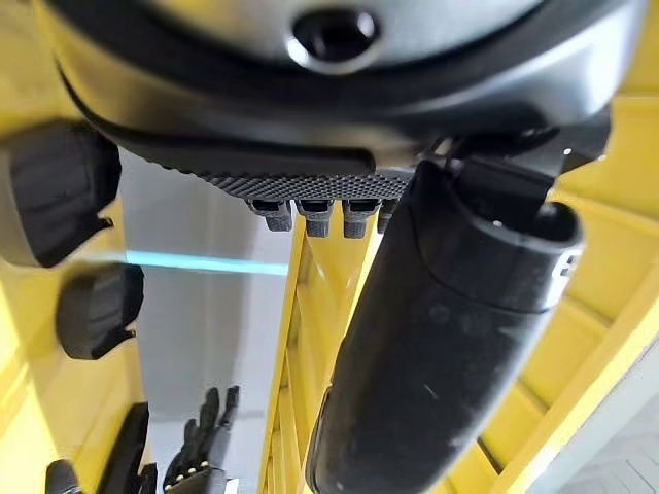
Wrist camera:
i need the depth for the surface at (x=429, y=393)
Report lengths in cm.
Somewhere near 6.9cm.
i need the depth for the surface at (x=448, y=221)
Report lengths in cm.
Somewhere near 5.6cm.
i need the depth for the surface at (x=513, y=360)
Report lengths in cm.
Somewhere near 6.4cm.
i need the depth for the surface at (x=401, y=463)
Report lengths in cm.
Somewhere near 8.0cm.
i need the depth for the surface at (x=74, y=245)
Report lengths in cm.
Somewhere near 36.4cm.
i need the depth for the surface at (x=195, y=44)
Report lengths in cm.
Somewhere near 4.3cm.
